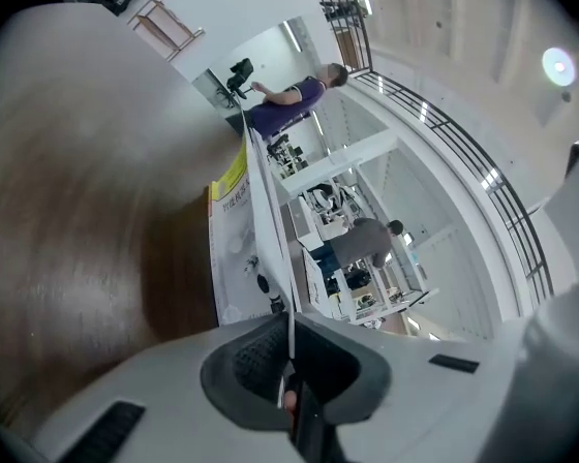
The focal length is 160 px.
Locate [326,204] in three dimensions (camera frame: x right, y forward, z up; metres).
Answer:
(0.544, 2.273, 0.409)

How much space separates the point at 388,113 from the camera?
2.05 m

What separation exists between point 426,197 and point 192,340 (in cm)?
335.6

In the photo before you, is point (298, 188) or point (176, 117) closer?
point (176, 117)

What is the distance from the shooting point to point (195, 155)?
26.1 centimetres

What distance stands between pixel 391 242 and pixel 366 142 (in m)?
1.61

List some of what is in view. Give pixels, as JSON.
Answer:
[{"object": "book", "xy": [230, 254]}]

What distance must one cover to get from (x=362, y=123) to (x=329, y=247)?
3176 millimetres

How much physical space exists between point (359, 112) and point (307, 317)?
3.83 m

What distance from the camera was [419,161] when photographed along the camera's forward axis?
5.595 feet

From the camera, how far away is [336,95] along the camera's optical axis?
3.07 meters

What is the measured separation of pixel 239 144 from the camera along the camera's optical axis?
1.691 feet

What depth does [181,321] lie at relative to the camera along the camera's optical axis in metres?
0.13

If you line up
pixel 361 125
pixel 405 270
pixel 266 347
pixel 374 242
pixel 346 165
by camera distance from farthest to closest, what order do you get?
pixel 361 125 > pixel 346 165 > pixel 405 270 > pixel 374 242 > pixel 266 347

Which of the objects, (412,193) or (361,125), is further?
(361,125)

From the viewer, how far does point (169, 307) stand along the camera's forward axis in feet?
0.40

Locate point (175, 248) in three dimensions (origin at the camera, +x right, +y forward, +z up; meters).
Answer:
(-0.134, 0.158, -0.019)

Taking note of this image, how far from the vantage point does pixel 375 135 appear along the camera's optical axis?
6.677ft
